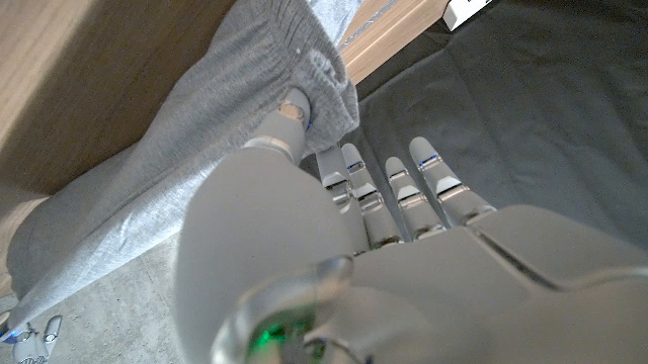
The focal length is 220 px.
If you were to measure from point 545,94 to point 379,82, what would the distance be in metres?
0.41

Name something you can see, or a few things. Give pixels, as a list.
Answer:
- shorts (203, 152)

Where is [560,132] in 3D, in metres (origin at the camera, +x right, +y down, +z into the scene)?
(0.592, -0.138, 0.564)

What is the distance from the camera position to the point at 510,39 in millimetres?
574

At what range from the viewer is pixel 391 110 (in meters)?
0.69

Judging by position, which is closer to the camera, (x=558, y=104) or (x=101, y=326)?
(x=558, y=104)

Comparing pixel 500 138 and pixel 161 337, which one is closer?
pixel 500 138

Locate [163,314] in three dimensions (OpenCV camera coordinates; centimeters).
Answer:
(-65.5, 45.7, 91.3)

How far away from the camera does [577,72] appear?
54.0 cm

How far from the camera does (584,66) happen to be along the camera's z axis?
534 mm

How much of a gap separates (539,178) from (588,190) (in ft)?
0.34

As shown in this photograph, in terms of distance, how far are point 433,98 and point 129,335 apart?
4.076ft

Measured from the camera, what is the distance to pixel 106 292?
796mm

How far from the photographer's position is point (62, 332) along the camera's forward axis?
2.207 ft

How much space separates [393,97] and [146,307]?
1.15 metres

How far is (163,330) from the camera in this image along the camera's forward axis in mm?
890

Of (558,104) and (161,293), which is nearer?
(558,104)

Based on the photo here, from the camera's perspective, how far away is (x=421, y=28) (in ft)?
2.00
